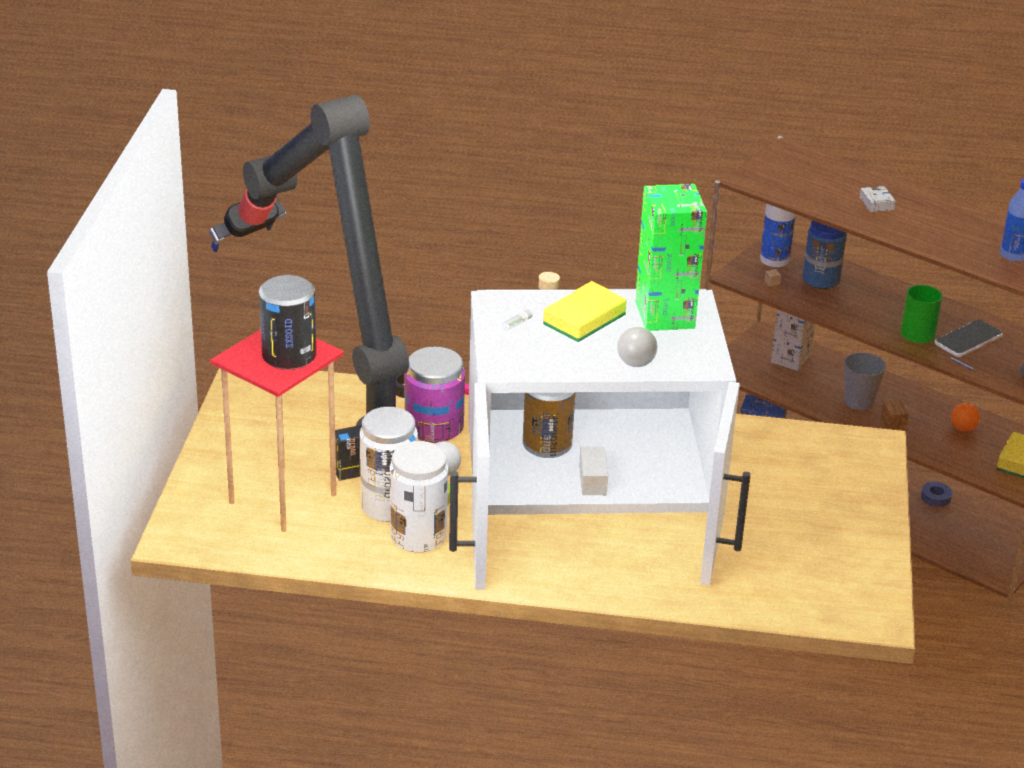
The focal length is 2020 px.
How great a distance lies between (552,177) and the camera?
566.2cm

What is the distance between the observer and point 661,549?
9.297ft

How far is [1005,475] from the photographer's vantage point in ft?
13.655

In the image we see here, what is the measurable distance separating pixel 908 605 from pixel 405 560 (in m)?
0.690

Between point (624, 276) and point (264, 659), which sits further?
point (624, 276)

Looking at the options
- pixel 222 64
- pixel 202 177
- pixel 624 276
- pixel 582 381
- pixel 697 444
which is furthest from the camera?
pixel 222 64

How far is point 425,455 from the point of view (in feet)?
9.059

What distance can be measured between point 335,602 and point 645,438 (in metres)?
1.302

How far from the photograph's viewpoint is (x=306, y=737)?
12.521ft

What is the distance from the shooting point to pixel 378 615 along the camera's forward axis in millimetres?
4110

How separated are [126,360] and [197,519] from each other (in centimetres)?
24.5

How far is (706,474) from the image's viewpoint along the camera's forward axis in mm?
2926

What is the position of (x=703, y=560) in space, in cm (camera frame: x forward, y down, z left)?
(274.6, 24.0, -26.0)

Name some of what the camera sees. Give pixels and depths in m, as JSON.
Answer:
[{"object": "battery", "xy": [517, 320], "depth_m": 2.866}]

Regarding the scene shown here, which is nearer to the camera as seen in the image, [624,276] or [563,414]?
[563,414]

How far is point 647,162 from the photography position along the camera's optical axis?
5.753 metres

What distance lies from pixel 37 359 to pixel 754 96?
2.411 metres

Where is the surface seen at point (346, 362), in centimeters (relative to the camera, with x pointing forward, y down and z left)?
(486.5, -5.2, 39.8)
